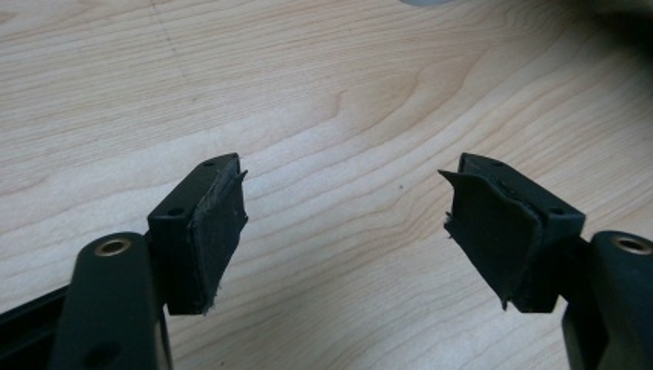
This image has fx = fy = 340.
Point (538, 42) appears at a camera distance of 23 centimetres.
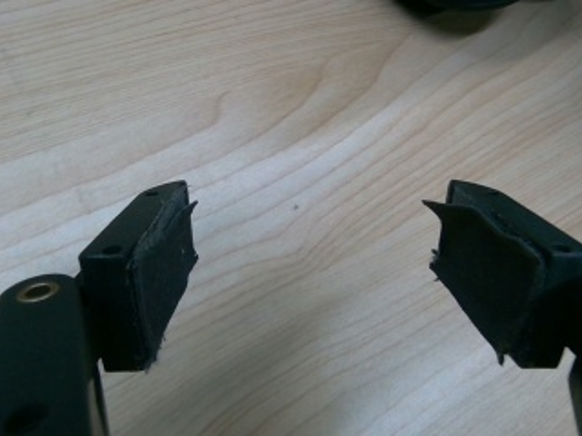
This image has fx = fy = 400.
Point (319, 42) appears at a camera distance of 19 centimetres.
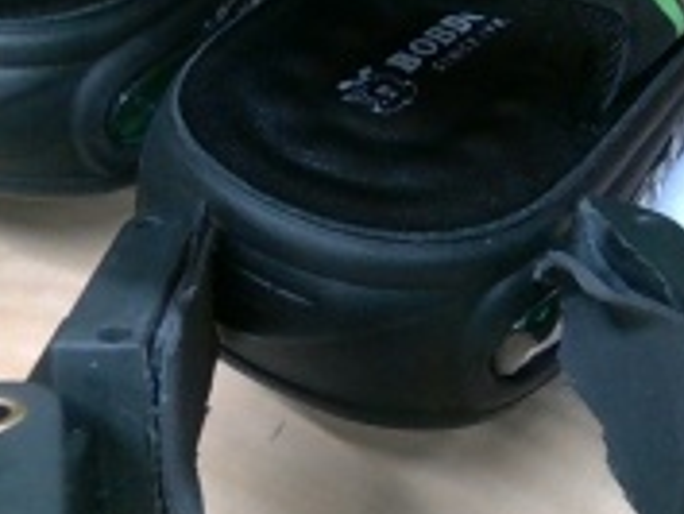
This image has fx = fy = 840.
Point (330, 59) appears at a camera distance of 13 centimetres.
